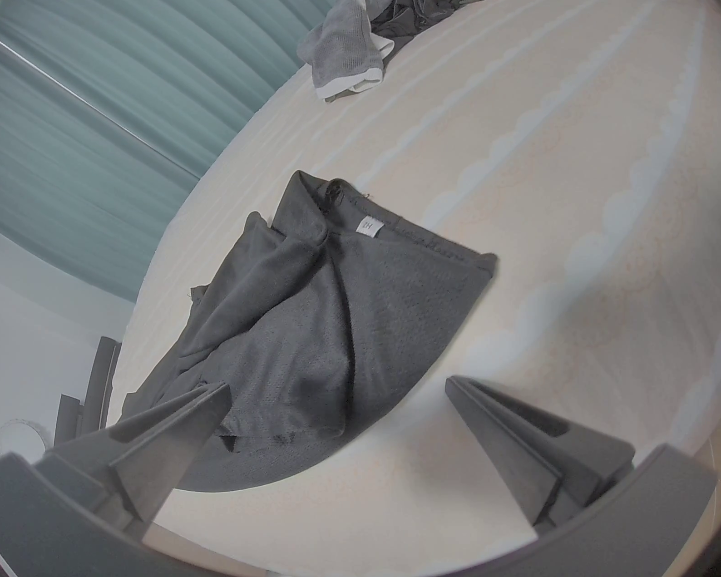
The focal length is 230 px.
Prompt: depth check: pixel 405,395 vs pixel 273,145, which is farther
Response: pixel 273,145

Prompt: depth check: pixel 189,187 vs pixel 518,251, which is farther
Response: pixel 189,187

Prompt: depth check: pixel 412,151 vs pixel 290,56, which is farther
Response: pixel 290,56

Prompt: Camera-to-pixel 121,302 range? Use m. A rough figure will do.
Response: ~1.67 m

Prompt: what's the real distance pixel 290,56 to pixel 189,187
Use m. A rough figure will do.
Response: ~1.10 m

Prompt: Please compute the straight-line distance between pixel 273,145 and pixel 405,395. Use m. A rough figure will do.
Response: ~0.47 m

